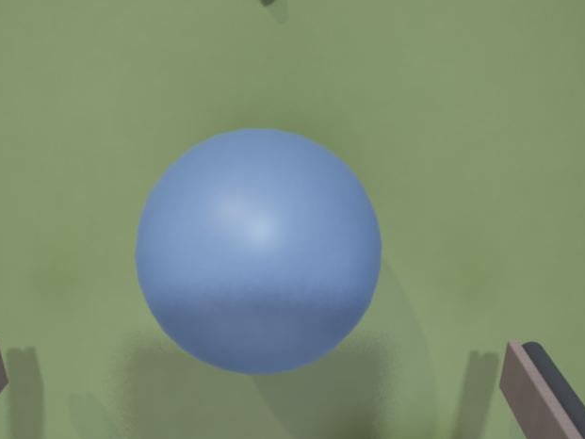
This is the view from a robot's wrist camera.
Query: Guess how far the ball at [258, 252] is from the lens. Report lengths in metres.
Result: Roughly 0.069 metres.
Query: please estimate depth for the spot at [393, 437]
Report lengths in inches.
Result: Roughly 5.2 inches.
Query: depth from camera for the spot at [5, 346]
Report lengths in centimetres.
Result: Roughly 12.4 centimetres.
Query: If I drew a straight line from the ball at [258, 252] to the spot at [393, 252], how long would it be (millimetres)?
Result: Roughly 52 millimetres.
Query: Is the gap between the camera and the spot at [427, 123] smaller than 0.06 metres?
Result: Nope.
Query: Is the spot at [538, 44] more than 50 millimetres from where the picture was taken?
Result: Yep.
